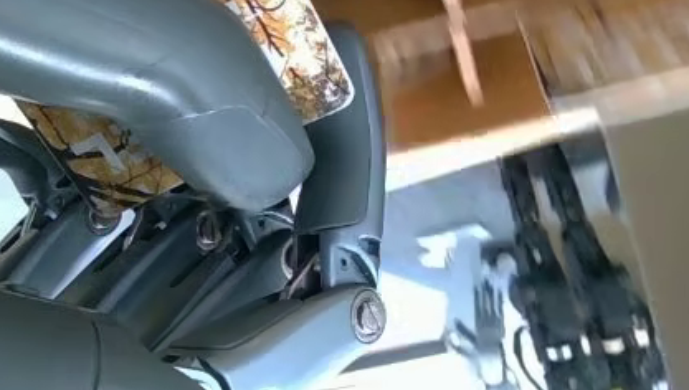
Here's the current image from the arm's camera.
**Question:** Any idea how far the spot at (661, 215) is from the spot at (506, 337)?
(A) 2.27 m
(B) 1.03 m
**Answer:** (A) 2.27 m

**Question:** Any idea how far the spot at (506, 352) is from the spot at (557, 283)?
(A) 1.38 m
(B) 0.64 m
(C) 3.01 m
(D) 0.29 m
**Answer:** (D) 0.29 m

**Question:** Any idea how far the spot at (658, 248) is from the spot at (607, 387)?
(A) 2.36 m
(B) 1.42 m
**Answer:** (A) 2.36 m

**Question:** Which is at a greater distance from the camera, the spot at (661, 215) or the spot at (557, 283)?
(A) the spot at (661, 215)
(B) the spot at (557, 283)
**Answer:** (B) the spot at (557, 283)

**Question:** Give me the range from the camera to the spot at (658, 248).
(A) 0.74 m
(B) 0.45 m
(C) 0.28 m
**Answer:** (C) 0.28 m

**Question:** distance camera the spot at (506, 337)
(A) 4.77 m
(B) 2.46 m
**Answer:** (B) 2.46 m

